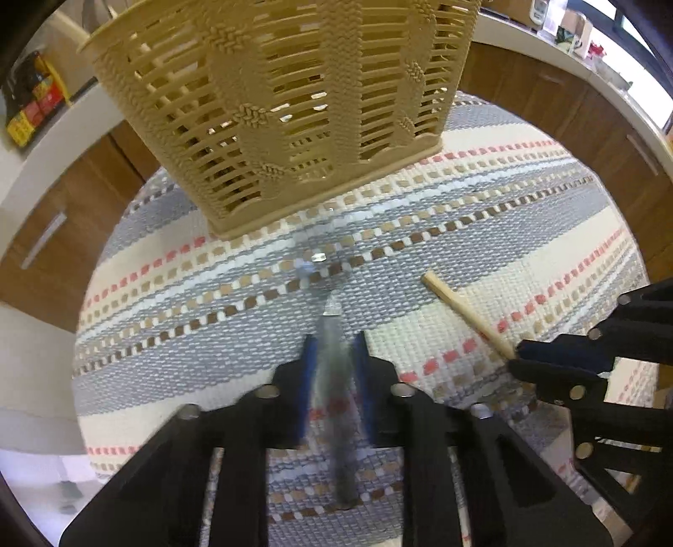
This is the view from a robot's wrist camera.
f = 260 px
The camera sees the point at (463, 96) at a depth of 21 cm.
The point at (280, 139) and the point at (243, 150) sit about 2 cm from each other.
Along the camera's viewing axis, the point at (243, 150) is 11 cm out.
The z-distance from the camera to the point at (368, 297) is 14 cm.
From the camera, the point at (280, 139) is more distant than the point at (147, 117) by 4 cm.
